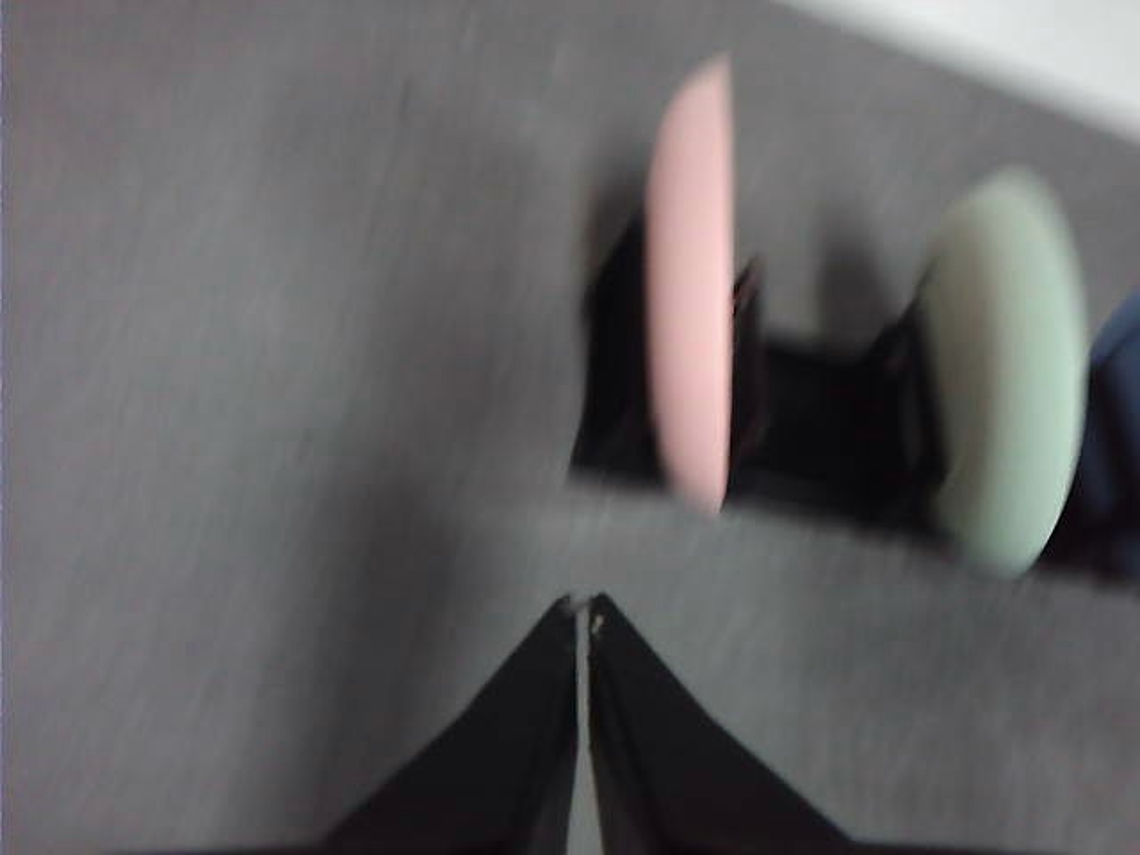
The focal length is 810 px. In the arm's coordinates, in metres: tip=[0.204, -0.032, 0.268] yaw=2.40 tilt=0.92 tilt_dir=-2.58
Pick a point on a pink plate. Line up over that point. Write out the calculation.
Pink plate: at (693, 287)
Going straight down, the gripper lands at: (387, 791)
Offset right in the picture ≈ 0.068 m
Offset up in the picture ≈ 0.148 m
Picture right, in the arm's axes = (cos(yaw), sin(yaw)) = (cos(2.40), sin(2.40)) = (-0.737, 0.675)
Picture up, in the arm's axes = (-sin(yaw), cos(yaw)) = (-0.675, -0.737)
Move = offset right * picture right + offset up * picture up = 0.068 * (-0.737, 0.675) + 0.148 * (-0.675, -0.737) = (-0.150, -0.063) m
New position = tip + move = (0.204, -0.032) + (-0.150, -0.063) = (0.054, -0.095) m
Distance to move = sqrt((-0.150)^2 + (-0.063)^2) = 0.163 m
Lined up already (within 0.02 m)? 0.163 >= 0.02, so no
